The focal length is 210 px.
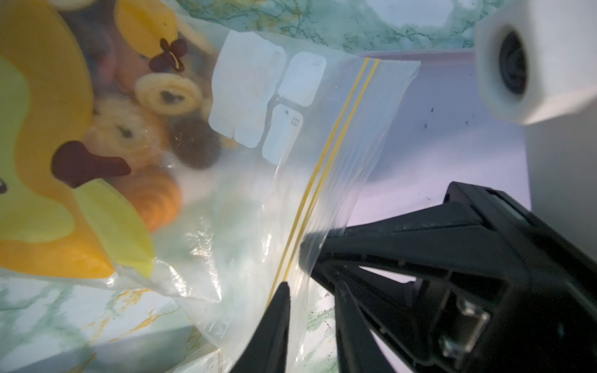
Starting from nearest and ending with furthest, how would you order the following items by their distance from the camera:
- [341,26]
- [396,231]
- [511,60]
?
[511,60] → [396,231] → [341,26]

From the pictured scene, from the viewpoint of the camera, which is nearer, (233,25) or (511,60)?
(511,60)

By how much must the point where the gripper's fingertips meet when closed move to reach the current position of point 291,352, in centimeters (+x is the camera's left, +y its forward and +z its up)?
(1.5, 9.1, -9.7)

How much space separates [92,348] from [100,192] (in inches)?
4.45

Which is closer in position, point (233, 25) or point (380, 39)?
point (233, 25)

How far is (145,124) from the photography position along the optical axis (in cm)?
11.6

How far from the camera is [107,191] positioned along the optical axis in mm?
107

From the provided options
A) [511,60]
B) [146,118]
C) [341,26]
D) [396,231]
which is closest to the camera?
[511,60]

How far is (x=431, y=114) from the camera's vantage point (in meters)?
0.192

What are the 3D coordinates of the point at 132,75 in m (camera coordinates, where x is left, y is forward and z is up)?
(0.092, 0.109, 0.049)

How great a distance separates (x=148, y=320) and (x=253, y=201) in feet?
0.356

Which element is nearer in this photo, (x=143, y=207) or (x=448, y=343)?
(x=448, y=343)

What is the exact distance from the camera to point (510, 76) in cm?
6.5

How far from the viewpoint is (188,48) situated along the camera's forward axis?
0.117 meters

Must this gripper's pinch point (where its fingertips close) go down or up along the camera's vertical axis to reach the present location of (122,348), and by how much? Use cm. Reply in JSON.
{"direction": "down", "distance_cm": 6.2}

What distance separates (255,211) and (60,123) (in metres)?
0.106

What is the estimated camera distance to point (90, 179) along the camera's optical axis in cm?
10.4

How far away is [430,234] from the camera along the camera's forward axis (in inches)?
3.32

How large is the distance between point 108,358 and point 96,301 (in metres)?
0.041

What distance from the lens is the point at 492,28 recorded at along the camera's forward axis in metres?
0.065

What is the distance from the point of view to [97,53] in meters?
0.103

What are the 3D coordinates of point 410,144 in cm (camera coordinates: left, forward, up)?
(-9.3, 19.1, 2.7)

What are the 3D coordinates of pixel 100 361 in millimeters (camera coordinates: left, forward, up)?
(141, 143, -119)

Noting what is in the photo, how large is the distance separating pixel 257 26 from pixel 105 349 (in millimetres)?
229

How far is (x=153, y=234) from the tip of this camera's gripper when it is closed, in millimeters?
97

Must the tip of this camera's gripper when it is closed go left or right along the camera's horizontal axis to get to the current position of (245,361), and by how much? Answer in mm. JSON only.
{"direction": "left", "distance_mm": 17}

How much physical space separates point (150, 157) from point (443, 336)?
0.161 m
